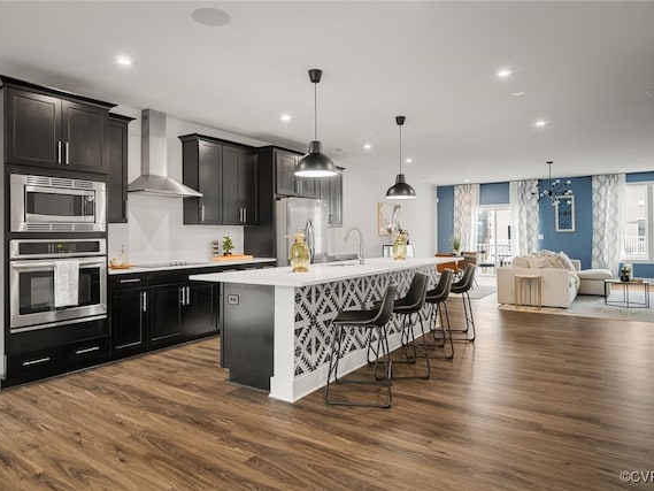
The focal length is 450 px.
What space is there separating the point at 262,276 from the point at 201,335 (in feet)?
7.36

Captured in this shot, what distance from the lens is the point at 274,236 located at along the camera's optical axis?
648 cm

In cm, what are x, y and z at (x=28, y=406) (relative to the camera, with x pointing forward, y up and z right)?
(328, -117, -217)

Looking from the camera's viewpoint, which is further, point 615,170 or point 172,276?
point 615,170

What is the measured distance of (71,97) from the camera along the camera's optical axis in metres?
4.04

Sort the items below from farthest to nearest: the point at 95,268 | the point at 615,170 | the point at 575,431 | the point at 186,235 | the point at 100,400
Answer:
the point at 615,170 → the point at 186,235 → the point at 95,268 → the point at 100,400 → the point at 575,431

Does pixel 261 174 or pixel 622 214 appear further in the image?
pixel 622 214

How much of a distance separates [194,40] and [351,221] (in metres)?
6.34

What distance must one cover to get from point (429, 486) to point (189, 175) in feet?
15.5

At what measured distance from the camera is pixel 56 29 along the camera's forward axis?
3.28 m

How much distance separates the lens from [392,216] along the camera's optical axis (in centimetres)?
1115

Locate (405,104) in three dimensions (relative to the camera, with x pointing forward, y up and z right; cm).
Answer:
(519, 162, 89)

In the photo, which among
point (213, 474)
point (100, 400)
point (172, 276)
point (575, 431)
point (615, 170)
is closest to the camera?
point (213, 474)

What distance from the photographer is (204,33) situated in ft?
11.0

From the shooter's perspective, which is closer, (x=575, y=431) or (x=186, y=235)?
(x=575, y=431)

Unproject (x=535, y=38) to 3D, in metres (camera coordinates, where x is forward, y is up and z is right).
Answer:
(3.48, 1.58, 1.59)

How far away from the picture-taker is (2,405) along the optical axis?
3305 millimetres

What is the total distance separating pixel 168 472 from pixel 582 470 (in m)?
2.12

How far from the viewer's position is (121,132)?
15.9ft

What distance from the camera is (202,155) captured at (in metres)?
5.78

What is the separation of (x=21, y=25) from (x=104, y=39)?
0.53m

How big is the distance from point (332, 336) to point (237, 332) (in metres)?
0.81

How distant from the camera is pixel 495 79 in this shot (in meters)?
4.41
